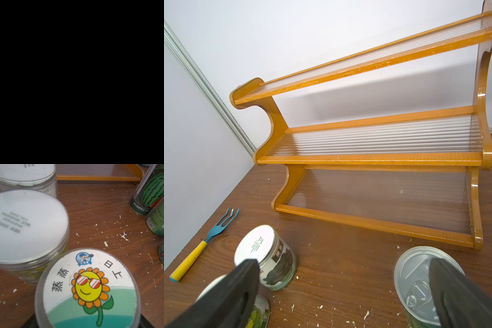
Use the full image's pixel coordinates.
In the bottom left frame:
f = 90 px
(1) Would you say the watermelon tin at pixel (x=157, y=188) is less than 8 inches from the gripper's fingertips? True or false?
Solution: False.
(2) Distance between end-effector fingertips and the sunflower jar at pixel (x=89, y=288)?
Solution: Approx. 3.9 centimeters.
